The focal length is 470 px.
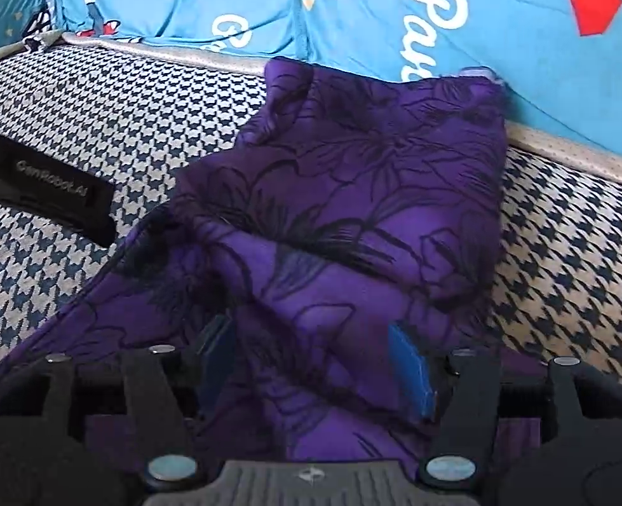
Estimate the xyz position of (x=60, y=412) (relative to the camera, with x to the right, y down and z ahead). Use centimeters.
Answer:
(-4.1, 2.7, 6.8)

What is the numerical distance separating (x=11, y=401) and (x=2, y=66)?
909 millimetres

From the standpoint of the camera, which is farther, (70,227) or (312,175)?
(312,175)

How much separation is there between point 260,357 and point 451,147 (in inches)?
7.26

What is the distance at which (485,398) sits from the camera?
7.6 centimetres

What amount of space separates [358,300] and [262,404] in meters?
0.06

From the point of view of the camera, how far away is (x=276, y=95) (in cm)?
35.1

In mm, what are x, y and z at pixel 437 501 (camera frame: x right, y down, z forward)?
(16, 31, 52)

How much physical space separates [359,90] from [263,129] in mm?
117

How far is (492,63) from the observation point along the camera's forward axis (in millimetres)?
430

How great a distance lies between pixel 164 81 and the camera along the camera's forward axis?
22.52 inches

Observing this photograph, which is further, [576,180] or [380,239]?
[576,180]

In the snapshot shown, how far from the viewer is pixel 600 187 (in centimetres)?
35.8

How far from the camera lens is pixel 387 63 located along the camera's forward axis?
1.632ft

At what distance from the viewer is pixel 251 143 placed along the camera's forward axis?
322mm

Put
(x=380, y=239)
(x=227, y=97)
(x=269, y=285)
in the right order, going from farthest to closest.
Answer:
(x=227, y=97)
(x=380, y=239)
(x=269, y=285)

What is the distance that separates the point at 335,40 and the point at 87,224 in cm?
43.0

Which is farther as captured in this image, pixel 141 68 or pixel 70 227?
pixel 141 68

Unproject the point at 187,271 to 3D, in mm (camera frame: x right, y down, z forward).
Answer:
(-77, 12, 292)

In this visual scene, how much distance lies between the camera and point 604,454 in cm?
5.5

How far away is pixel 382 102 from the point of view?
40.6 centimetres

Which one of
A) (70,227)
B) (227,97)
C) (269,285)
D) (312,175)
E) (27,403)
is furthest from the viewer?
(227,97)

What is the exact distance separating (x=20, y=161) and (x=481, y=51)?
43.4 cm
